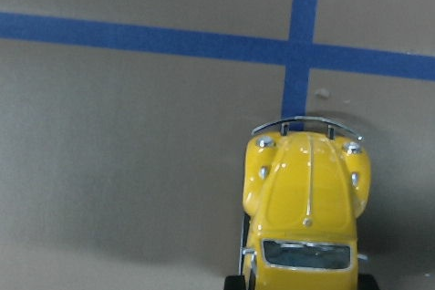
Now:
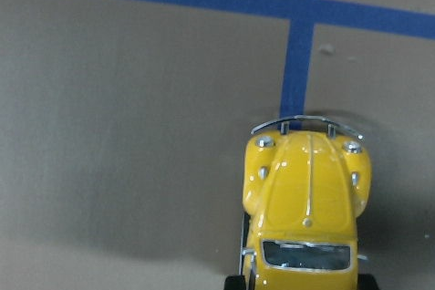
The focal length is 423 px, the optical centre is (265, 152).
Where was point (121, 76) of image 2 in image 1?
[120, 125]
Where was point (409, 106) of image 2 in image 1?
[406, 146]
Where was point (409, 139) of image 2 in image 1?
[407, 178]
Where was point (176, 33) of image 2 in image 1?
[173, 81]
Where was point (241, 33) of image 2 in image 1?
[237, 79]
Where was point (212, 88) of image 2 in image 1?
[210, 135]
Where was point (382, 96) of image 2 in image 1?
[379, 137]
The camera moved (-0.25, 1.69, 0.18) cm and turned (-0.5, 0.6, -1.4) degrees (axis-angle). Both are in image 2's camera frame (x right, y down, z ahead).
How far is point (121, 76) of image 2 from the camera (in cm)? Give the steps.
Match in image 1: (120, 125)
Lens distortion: small
Corrected for the turn = (120, 125) rotated by (0.5, -0.6, 1.4) degrees = (116, 118)
Parallax in y = 118 − 76 = 42 px
Pixels from centre = 118 − 152 = -34 px
Depth = (focal length × move down − pixels from centre × move ahead) ÷ parallax = (423 × 1.69 − (-34) × 0.18) ÷ 42 = (714.87 − (-6.12)) ÷ 42 = 720.99 ÷ 42 = 17.2 cm
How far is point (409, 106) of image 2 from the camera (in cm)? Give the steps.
Match in image 1: (406, 146)
Lens distortion: small
Corrected for the turn = (406, 146) rotated by (0.5, -0.6, 1.4) degrees = (401, 146)
Parallax in y = 146 − 106 = 40 px
Pixels from centre = 146 − 152 = -6 px
Depth = (focal length × move down − pixels from centre × move ahead) ÷ parallax = (423 × 1.69 − (-6) × 0.18) ÷ 40 = (714.87 − (-1.08)) ÷ 40 = 715.95 ÷ 40 = 17.9 cm
